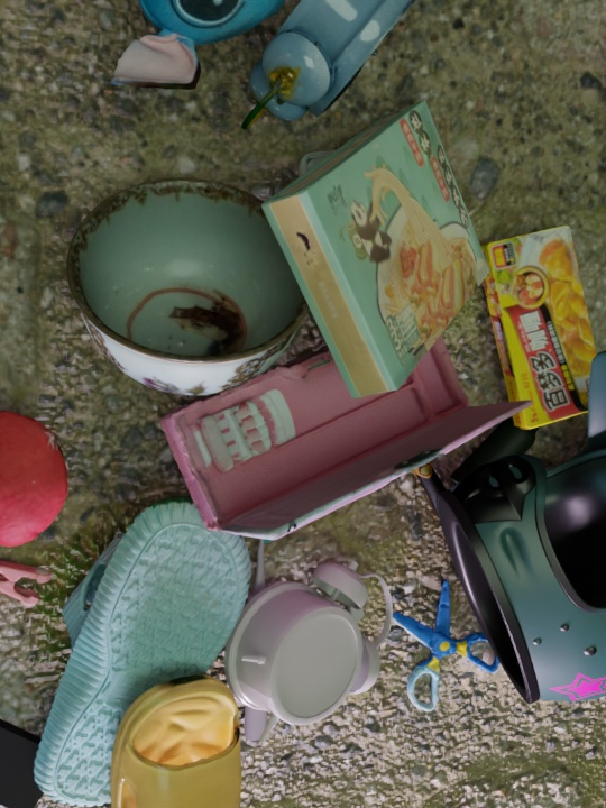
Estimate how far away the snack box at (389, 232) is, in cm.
71.8
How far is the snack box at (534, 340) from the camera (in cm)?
83.1
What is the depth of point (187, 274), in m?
0.66
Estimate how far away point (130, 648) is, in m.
0.75
